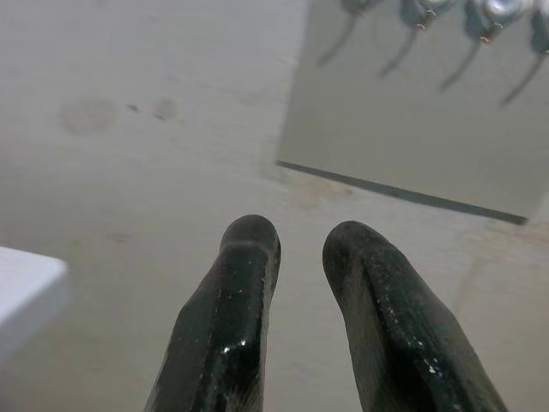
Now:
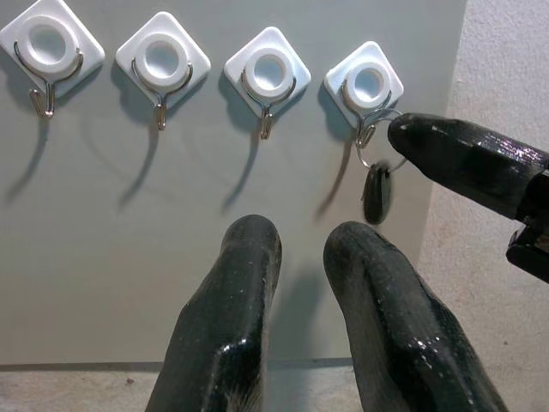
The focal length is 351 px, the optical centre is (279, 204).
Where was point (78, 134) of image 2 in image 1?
[371, 27]
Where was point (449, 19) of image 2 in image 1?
out of view
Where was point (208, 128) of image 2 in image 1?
[450, 33]
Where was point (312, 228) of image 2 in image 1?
[496, 112]
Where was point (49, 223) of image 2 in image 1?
[337, 81]
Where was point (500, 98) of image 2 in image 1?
out of view
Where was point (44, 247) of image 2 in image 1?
[330, 95]
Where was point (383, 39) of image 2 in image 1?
out of view
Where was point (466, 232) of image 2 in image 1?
out of view
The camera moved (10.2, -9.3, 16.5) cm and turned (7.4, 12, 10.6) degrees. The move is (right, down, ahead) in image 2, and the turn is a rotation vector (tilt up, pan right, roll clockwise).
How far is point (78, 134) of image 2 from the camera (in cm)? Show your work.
In image 1: (371, 27)
Lens distortion: small
Without the rotation = (371, 27) rotated by (-7.4, -12, -10.6) degrees = (266, 78)
Parallax in x = 266 - 78 = 188 px
Pixels from centre = 266 - 279 = -13 px
Depth = (focal length · move right - pixels from centre · move ahead) / parallax = (351 · 10.2 - (-13) · 16.5) / 188 = (3580.2 - (-214.5)) / 188 = 3794.7 / 188 = 20.2 cm
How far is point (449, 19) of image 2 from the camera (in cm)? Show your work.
In image 1: out of view, so can't triangulate
Estimated depth ≈ 21.8 cm
